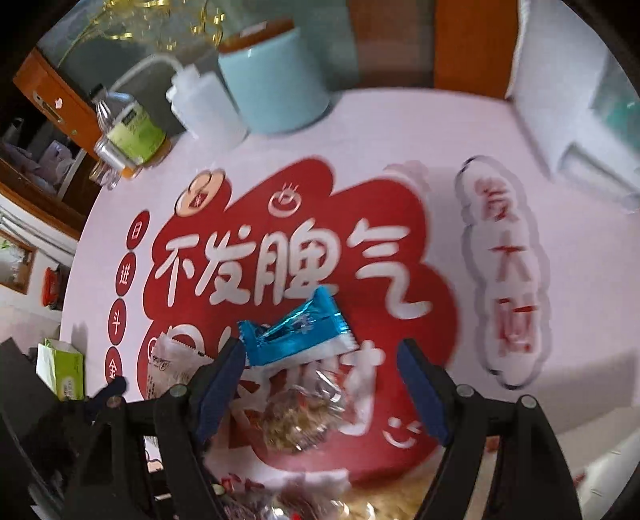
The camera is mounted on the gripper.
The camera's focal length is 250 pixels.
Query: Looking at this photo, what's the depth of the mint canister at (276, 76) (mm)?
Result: Somewhere near 182 mm.
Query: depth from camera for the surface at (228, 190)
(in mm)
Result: It's about 252 mm away.
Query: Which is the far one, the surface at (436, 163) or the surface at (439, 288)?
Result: The surface at (436, 163) is farther.
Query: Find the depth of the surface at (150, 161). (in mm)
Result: The depth is 309 mm.
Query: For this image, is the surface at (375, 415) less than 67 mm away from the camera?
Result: no
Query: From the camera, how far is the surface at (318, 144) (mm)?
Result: 244 mm, roughly.
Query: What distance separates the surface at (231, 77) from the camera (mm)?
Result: Roughly 182 mm from the viewpoint.
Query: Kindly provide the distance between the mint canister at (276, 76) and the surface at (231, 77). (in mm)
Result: I'd say 50 mm.
